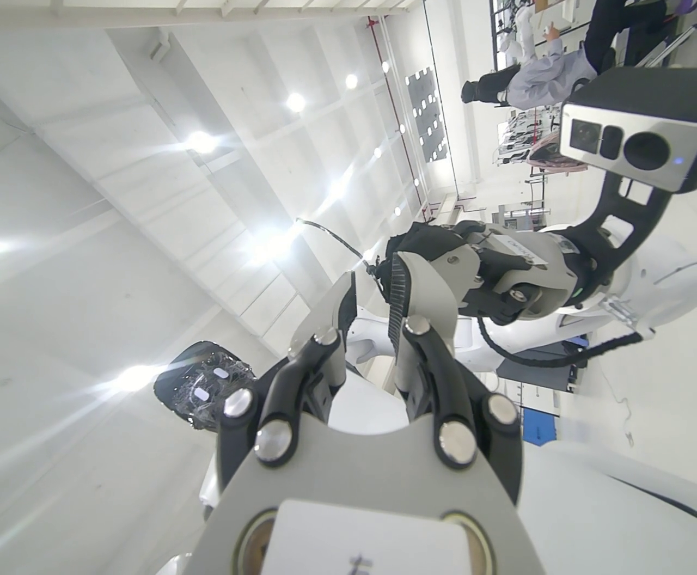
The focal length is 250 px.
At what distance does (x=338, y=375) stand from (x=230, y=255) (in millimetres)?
5277

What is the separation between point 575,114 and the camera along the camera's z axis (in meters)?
0.129

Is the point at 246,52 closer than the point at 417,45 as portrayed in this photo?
Yes

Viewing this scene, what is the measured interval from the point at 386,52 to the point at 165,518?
34.119 feet

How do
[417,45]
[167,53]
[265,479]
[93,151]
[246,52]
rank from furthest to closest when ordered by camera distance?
[417,45] > [246,52] > [167,53] > [93,151] > [265,479]

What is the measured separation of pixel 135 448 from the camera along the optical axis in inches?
143.26

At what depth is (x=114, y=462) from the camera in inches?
135.59

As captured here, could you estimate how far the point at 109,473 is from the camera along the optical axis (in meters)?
3.381

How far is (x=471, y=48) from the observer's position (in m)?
5.312

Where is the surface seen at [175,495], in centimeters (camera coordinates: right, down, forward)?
(-318.9, 371.1, 396.6)

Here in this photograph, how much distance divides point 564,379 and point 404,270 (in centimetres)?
576.7

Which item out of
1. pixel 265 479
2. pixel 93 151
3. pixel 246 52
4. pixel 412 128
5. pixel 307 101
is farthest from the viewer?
pixel 412 128

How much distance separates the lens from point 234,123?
431.1 cm

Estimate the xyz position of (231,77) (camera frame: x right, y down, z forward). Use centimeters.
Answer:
(-241.2, -333.1, 422.7)

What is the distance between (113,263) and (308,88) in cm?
483.1

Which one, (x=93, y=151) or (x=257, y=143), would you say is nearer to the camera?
(x=93, y=151)

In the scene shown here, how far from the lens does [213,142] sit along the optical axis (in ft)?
14.230

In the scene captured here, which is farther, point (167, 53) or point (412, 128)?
point (412, 128)

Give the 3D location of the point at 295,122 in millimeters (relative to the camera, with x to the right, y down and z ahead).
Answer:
(-1525, -3035, 5003)

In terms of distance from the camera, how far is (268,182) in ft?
15.714

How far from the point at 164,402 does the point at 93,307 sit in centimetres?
480.7

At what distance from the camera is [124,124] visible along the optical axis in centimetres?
355.6

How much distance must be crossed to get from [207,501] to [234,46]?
610.6 centimetres
